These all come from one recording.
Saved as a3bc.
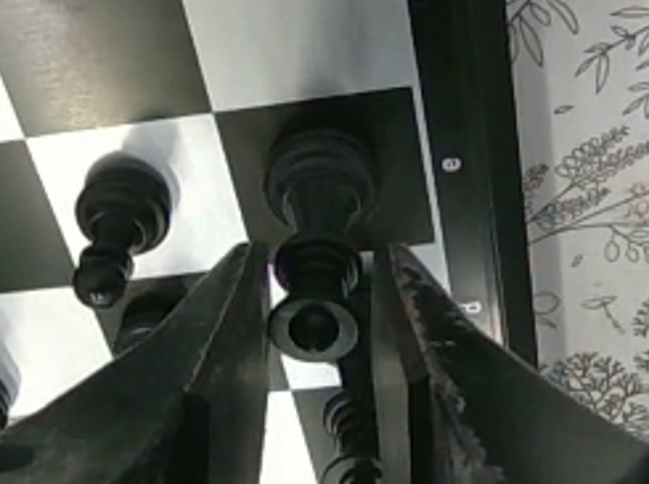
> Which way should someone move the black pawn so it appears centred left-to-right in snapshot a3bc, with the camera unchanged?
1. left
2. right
2.
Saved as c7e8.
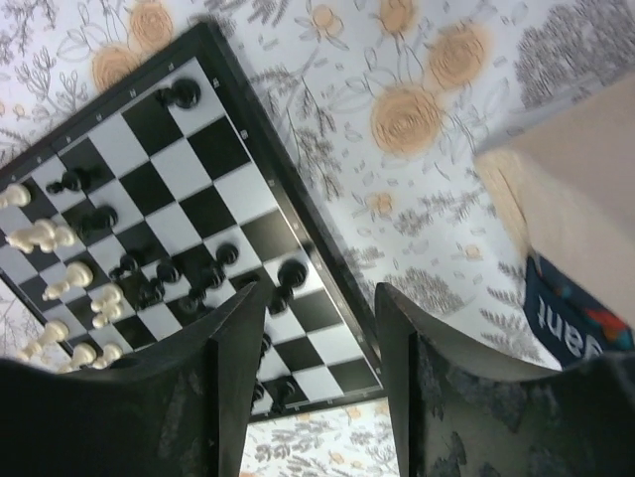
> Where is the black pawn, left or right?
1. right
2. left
2.
